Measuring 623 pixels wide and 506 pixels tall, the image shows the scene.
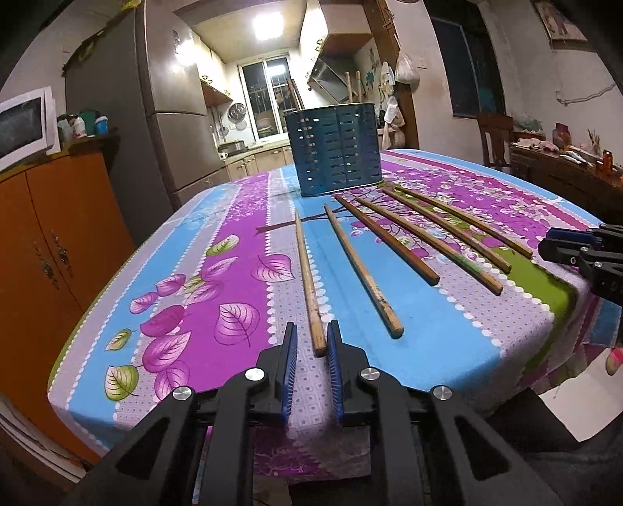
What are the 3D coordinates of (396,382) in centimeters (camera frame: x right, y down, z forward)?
(2.9, 4.0, 7.1)

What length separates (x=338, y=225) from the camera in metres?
0.251

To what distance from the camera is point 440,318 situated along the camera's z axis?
0.414 ft

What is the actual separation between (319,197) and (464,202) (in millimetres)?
220

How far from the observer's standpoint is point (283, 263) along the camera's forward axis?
0.215 meters

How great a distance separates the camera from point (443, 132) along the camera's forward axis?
1.365 meters

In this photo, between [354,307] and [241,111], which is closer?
[354,307]

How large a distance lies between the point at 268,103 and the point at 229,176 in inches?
88.74

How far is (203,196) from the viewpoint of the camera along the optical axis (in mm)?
661

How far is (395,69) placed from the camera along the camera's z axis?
1.145m

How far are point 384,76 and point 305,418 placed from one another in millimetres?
1917

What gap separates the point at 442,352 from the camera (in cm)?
10.6

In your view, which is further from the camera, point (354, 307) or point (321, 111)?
point (321, 111)

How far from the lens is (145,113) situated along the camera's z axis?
25.07 inches

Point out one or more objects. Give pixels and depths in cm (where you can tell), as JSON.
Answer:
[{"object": "fridge", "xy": [164, 117], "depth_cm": 69.8}, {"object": "orange cabinet", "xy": [53, 246]}, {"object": "blue perforated utensil holder", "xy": [338, 150], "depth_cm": 34.2}]

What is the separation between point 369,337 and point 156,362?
5.72 inches

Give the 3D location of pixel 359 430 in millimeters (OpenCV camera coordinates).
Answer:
(21, 71, 84)

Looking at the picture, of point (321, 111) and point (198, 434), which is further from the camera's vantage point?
point (321, 111)
